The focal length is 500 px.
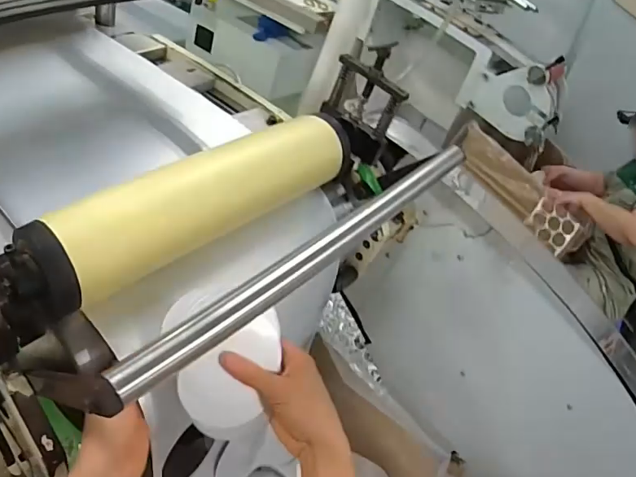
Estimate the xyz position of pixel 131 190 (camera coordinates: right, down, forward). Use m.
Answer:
(-0.159, -0.044, 0.414)

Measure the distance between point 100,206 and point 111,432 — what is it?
18.4cm

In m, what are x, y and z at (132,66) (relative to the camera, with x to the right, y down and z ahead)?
(-0.262, -0.269, 0.699)

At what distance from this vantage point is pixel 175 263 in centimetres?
44.0

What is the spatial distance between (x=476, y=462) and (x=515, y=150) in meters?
1.38

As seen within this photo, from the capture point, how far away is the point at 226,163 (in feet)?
1.64

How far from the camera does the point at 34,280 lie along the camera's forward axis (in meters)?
0.34

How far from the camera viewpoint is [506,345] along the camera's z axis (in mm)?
772

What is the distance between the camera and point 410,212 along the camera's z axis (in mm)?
803

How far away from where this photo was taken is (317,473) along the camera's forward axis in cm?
37.6

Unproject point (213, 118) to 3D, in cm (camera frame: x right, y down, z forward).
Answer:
(-13.7, -16.7, 67.5)

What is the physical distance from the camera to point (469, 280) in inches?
30.92

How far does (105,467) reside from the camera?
323 mm

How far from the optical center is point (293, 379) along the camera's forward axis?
41.8 cm
